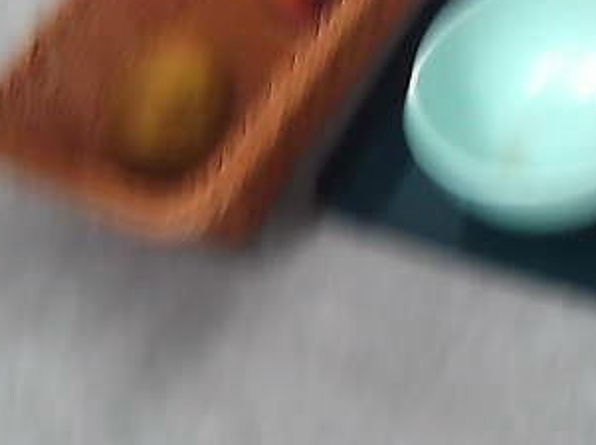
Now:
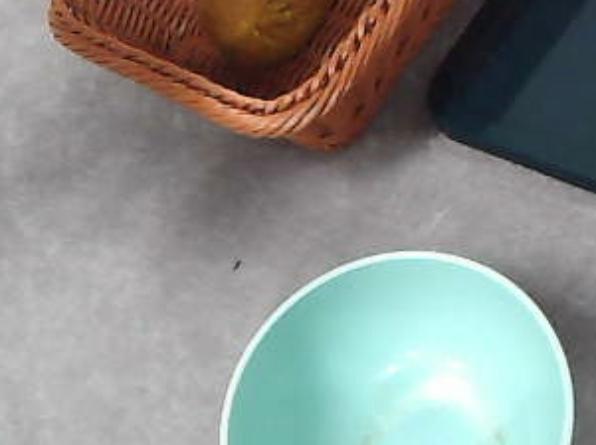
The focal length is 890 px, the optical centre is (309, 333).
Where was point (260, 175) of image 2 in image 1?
[169, 272]
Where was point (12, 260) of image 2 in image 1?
out of view
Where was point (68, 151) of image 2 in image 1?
out of view
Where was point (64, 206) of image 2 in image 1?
out of view
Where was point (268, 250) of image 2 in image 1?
[179, 340]
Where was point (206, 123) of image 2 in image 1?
[118, 229]
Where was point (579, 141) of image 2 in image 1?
[446, 221]
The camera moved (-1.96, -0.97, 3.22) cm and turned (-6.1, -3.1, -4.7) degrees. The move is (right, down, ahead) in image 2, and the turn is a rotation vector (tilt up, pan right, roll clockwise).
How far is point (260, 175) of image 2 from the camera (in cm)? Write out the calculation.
Match in image 1: (169, 272)
Lens distortion: small
Without the rotation = (169, 272) rotated by (6.1, 3.1, 4.7) degrees = (226, 167)
Disparity in x = 226 − 260 = -34 px
Pixels from centre = 226 − 309 = -83 px
Depth = (focal length × move right − pixels from centre × move ahead) ÷ disparity = (890 × (-1.96) − (-83) × 3.22) ÷ (-34) = (-1744.4 − (-267.26)) ÷ (-34) = -1477.14 ÷ (-34) = 43.4 cm
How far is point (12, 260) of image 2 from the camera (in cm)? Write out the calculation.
Match in image 1: out of view, so can't triangulate
Depth by eye ≈ 47.2 cm
